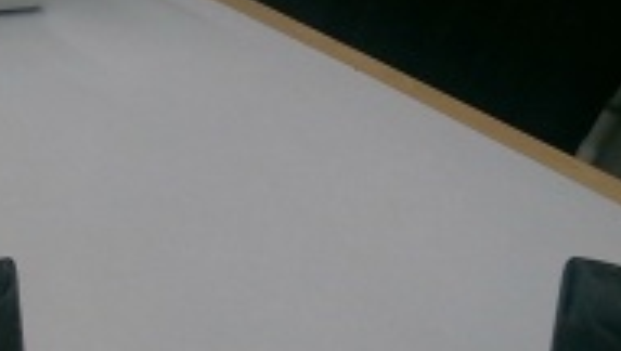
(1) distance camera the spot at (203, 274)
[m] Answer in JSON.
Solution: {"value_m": 0.261}
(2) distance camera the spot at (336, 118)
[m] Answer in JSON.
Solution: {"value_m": 0.424}
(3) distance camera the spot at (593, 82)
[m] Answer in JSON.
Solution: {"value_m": 1.818}
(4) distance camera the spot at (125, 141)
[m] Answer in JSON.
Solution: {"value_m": 0.329}
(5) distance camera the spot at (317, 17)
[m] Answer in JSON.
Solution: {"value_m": 1.701}
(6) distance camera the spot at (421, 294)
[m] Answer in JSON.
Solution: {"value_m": 0.293}
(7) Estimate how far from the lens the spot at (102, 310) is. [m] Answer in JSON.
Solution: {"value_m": 0.227}
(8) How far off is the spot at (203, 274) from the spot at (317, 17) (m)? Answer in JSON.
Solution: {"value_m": 1.495}
